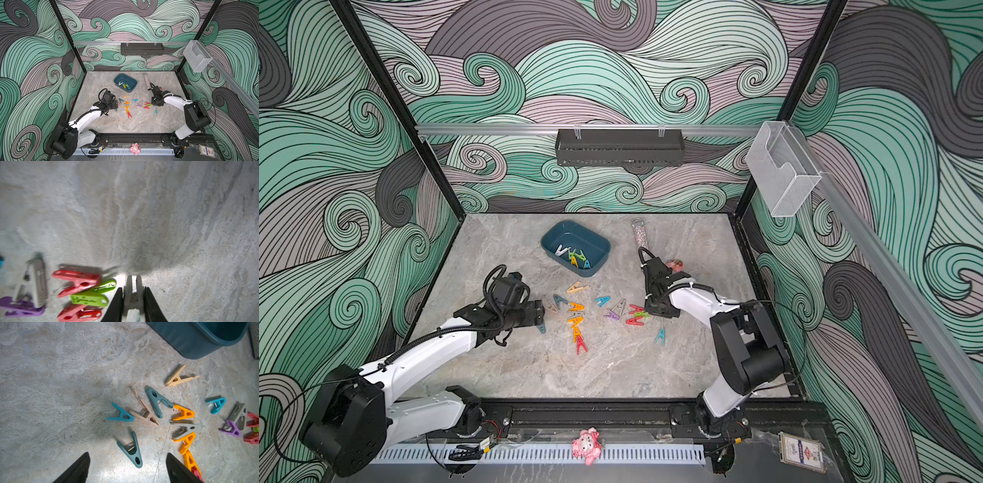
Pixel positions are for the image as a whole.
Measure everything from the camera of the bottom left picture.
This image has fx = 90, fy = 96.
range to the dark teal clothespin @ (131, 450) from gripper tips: 69 millimeters
